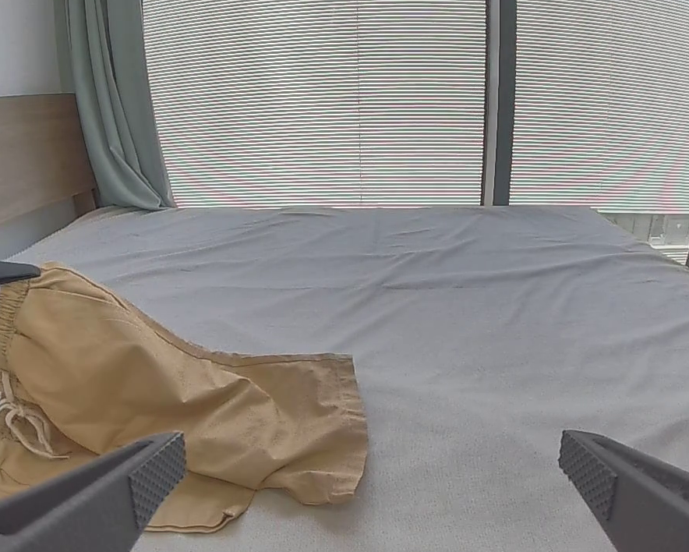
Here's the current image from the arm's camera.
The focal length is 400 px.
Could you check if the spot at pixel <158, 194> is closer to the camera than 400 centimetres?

yes

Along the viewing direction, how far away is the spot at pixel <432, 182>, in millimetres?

1522

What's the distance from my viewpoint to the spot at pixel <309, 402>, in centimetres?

46.0

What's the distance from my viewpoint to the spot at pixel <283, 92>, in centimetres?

140.4

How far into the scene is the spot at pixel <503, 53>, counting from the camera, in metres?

1.206

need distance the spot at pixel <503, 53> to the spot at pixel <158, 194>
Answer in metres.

1.396

